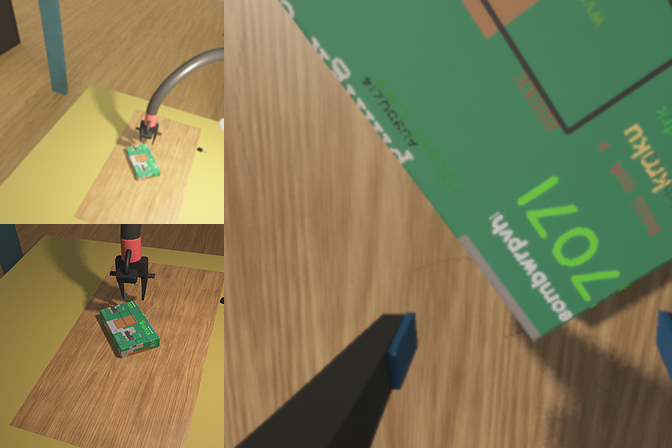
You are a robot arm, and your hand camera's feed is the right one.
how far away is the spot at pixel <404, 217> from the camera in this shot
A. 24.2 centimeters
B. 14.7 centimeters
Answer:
B
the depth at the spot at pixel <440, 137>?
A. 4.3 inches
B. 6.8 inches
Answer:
A
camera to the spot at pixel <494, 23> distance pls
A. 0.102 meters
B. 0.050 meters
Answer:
A
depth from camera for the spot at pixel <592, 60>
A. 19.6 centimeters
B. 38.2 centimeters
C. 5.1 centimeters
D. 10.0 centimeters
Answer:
D
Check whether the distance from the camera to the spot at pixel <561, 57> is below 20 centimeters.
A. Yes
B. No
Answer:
A
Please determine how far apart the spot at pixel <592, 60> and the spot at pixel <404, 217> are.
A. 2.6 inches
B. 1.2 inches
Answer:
A
